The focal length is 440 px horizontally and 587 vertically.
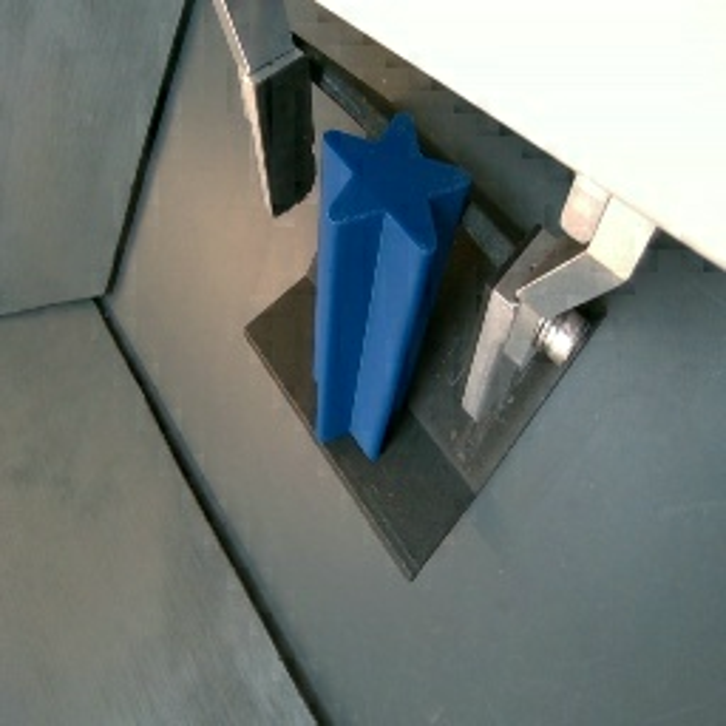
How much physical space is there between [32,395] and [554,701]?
1.214 feet

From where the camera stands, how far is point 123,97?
29.0cm

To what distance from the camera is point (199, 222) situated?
0.946 ft

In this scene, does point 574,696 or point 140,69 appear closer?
point 574,696

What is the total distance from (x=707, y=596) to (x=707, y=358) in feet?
0.211

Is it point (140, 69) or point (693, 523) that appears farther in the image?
point (140, 69)

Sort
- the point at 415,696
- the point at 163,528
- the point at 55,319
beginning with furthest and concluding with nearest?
the point at 55,319
the point at 163,528
the point at 415,696

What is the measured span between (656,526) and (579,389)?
46 millimetres

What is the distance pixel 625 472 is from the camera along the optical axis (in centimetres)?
16.8

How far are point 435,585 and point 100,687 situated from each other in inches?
8.14

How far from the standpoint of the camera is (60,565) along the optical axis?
0.287 m

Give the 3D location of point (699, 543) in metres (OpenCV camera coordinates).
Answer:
(0.123, 0.048, 0.157)

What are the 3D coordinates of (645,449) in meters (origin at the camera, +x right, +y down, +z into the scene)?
(0.108, 0.024, 0.164)

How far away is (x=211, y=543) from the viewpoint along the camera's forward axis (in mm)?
291

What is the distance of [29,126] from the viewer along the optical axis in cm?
29.5

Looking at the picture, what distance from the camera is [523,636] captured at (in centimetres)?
19.4

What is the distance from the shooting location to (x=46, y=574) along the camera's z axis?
285 mm

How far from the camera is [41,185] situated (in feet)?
1.025

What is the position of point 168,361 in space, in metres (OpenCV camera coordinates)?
(-0.135, -0.001, 0.319)

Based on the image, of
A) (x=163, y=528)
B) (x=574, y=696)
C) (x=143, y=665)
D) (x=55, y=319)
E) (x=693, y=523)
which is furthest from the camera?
(x=55, y=319)

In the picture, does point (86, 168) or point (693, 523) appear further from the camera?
point (86, 168)

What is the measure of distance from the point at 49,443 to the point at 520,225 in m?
0.330
